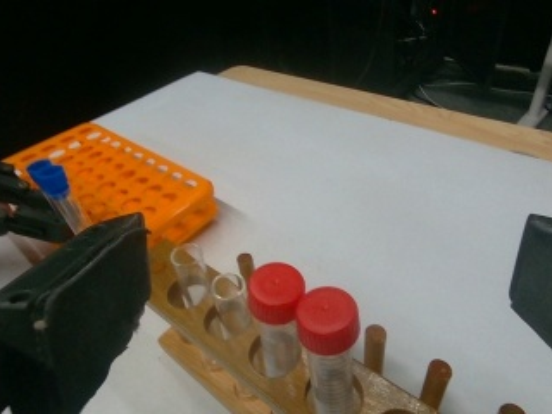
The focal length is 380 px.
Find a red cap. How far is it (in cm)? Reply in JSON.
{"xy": [328, 319], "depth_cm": 11.9}
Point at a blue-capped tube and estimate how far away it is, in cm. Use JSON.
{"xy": [45, 173], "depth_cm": 24.0}
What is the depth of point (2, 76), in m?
0.837
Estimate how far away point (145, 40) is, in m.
1.144
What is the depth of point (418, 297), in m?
0.273
